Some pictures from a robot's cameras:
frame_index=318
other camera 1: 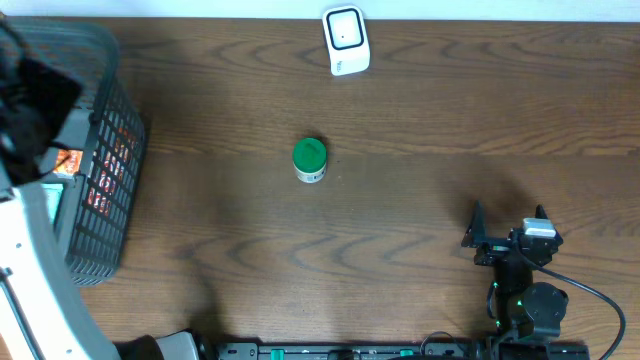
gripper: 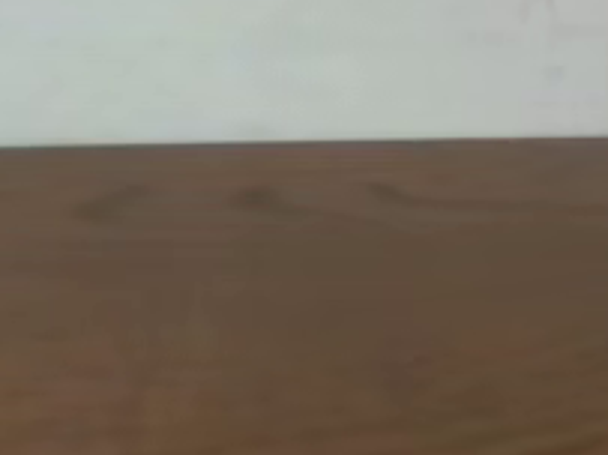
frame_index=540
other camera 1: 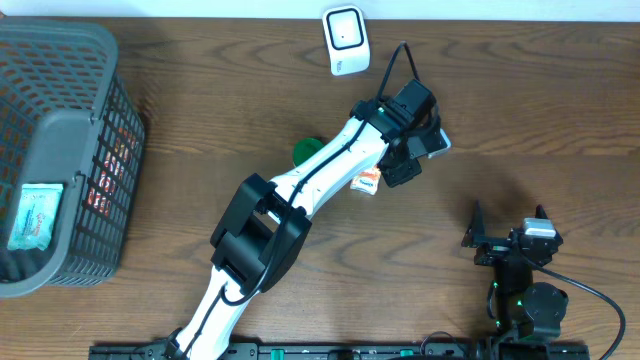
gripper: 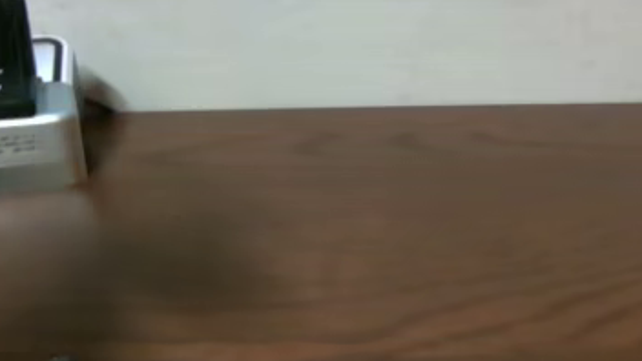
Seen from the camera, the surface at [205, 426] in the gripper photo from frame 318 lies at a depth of 372 millimetres.
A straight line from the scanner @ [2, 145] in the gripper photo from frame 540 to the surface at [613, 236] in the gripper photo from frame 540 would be 382 millimetres long.
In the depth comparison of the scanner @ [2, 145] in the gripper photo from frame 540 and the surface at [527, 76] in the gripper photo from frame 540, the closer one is the scanner @ [2, 145] in the gripper photo from frame 540.
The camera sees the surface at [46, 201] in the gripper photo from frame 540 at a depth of 473 millimetres.
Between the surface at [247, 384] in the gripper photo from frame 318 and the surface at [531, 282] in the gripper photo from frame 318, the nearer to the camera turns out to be the surface at [247, 384] in the gripper photo from frame 318.
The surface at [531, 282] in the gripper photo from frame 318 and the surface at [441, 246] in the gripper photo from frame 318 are 52 millimetres apart.
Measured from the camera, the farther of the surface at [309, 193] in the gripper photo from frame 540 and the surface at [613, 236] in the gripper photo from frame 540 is the surface at [309, 193] in the gripper photo from frame 540.
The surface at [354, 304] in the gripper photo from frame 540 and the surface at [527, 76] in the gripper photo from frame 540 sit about 366 millimetres from each other.
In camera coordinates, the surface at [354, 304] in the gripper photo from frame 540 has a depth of 356 millimetres.
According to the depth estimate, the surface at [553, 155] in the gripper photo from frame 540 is 516 millimetres from the camera.
